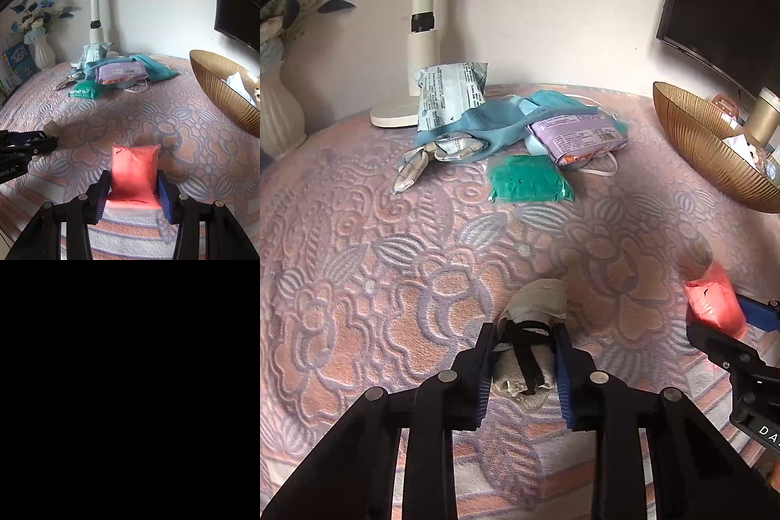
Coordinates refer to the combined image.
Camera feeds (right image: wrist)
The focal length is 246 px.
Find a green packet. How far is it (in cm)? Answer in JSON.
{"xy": [529, 180], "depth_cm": 15.6}
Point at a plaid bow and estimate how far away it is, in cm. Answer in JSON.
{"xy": [456, 146], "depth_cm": 16.5}
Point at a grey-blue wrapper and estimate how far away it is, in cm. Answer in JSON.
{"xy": [449, 92], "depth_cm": 18.7}
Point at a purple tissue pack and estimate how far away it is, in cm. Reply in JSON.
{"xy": [581, 136], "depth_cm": 16.4}
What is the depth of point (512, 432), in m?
0.10
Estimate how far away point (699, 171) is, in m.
0.22
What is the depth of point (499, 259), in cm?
14.7
